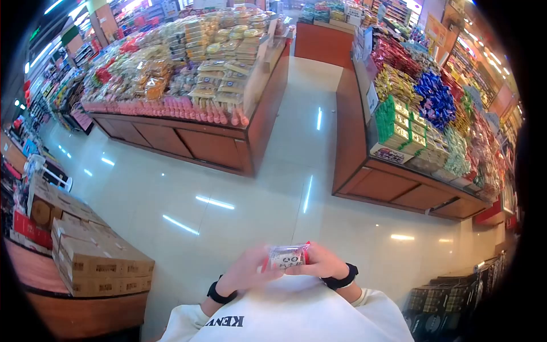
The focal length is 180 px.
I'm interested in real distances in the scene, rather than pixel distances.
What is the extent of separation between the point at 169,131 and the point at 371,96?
1633mm

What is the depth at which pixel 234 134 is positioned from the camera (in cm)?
106.7

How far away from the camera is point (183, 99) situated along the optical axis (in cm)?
89.3

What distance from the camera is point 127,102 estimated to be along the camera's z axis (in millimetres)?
1031

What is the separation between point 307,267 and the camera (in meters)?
0.259

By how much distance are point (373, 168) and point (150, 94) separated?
1.570 metres

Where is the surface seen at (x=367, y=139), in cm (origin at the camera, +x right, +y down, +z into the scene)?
(66.6, -17.5, 94.8)

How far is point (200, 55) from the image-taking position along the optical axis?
855 millimetres

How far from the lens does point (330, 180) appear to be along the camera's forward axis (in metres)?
1.664

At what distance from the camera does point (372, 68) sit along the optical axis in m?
0.955

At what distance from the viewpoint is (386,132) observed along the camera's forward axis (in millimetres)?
749

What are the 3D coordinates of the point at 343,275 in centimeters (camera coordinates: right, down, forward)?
(15.9, 21.1, 26.6)

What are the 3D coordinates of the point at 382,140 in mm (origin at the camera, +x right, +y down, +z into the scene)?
(655, -144, 775)

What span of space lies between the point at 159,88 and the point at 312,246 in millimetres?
1151

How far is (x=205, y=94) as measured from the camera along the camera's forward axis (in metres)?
0.835
